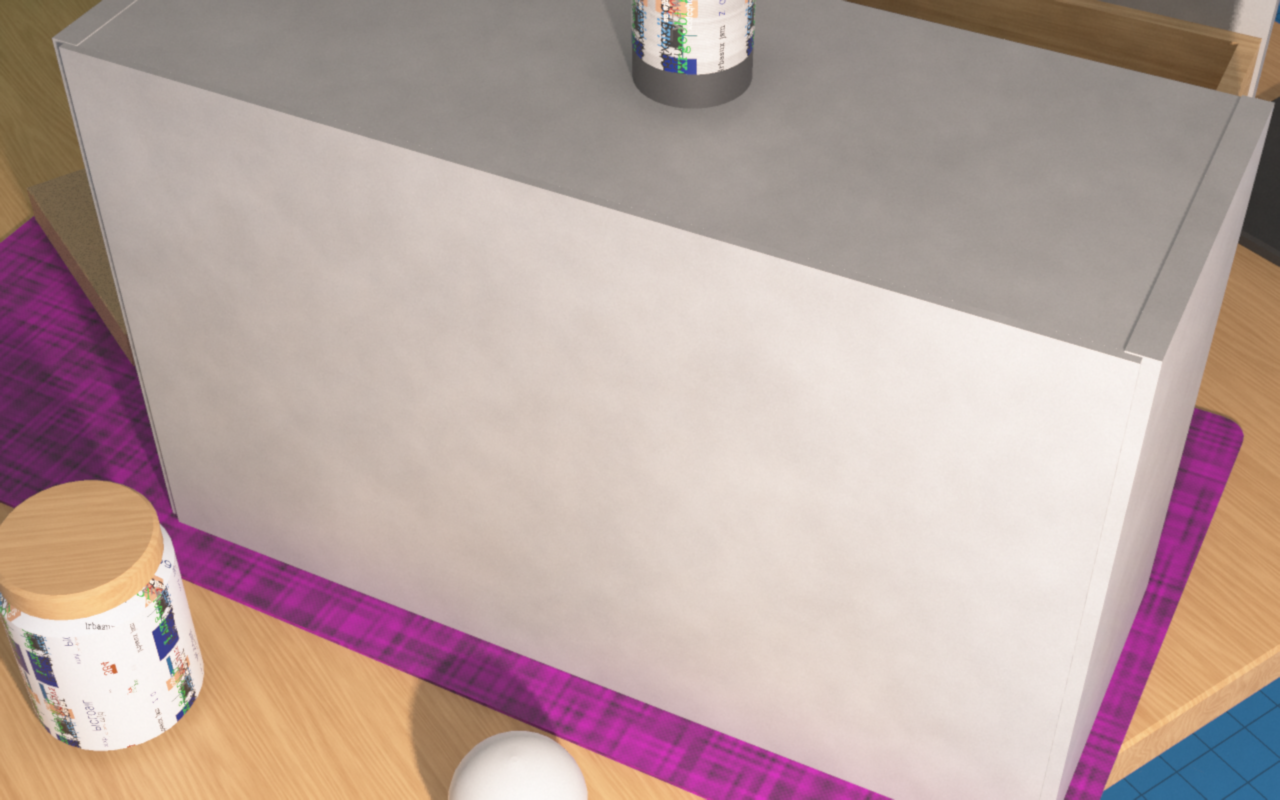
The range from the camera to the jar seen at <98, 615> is 758 mm.
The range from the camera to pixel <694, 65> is 682 mm.
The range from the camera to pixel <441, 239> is 699 mm.
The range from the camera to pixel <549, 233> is 671 mm.
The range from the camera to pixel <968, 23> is 843 mm.
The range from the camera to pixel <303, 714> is 827 mm.
